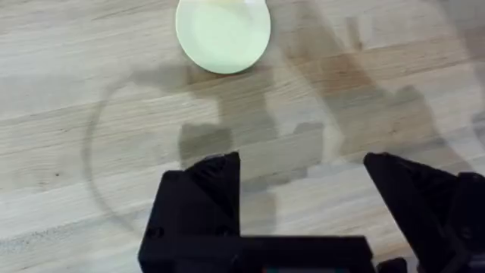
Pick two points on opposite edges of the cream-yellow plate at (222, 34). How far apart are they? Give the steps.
Actual span ~ 11.2 cm
Edge pixels: (176, 37), (269, 37)
Span in pixels = 269 - 176 = 93 px
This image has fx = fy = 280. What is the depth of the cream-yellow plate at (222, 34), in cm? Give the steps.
Distance = focal length * actual span / span in pixels = 280 * 11.2 / 93 = 33.7 cm
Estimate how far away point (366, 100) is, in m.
0.38
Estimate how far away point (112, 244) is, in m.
0.36
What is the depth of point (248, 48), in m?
0.34
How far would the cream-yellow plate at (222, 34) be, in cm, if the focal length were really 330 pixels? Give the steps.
Distance = focal length * actual span / span in pixels = 330 * 11.2 / 93 = 39.7 cm
